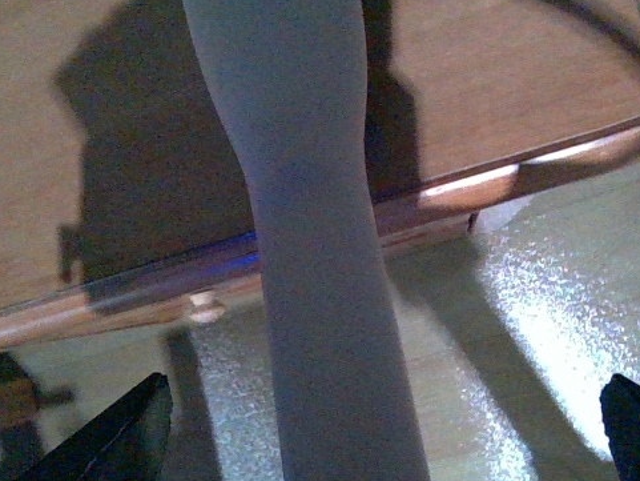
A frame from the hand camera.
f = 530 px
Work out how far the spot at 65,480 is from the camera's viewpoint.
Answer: approx. 7.0 centimeters
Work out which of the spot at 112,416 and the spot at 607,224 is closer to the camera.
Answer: the spot at 112,416
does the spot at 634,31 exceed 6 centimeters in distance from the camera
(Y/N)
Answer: Y
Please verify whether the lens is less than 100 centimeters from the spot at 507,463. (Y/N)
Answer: Y
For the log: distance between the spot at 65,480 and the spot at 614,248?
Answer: approx. 60.7 centimeters
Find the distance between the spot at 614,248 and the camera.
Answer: approx. 56.2 centimeters
